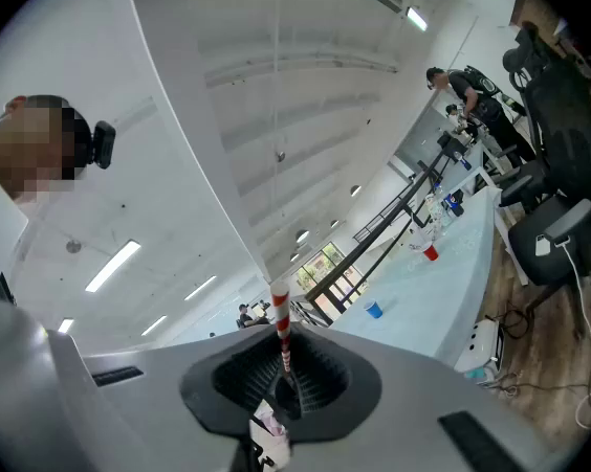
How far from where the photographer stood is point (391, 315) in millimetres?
639

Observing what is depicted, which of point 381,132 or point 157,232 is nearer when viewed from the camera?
point 157,232

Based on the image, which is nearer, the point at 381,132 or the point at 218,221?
the point at 218,221

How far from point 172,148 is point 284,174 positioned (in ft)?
9.539

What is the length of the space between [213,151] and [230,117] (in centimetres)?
188.6

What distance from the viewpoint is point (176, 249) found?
11.375 feet

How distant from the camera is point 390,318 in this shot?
2.053 feet

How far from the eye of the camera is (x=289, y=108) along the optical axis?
2.820 meters

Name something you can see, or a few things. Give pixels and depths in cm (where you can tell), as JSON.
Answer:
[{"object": "red cup", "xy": [430, 252], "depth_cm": 71.1}, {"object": "straw", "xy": [282, 313]}, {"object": "blue cup", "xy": [373, 308], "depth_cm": 70.6}]

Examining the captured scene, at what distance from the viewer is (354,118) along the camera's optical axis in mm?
4253

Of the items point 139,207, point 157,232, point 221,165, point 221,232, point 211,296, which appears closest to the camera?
point 221,165

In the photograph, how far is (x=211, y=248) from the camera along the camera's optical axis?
443.0cm

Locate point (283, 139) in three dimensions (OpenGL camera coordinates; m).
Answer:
(-0.253, 2.245, -3.379)

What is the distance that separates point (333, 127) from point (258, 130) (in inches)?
96.23

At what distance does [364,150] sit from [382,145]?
734 mm

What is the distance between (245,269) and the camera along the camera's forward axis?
5865 mm

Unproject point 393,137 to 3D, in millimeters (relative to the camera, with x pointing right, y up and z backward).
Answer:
(3456, 3459, -4657)

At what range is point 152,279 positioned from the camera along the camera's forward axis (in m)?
3.412
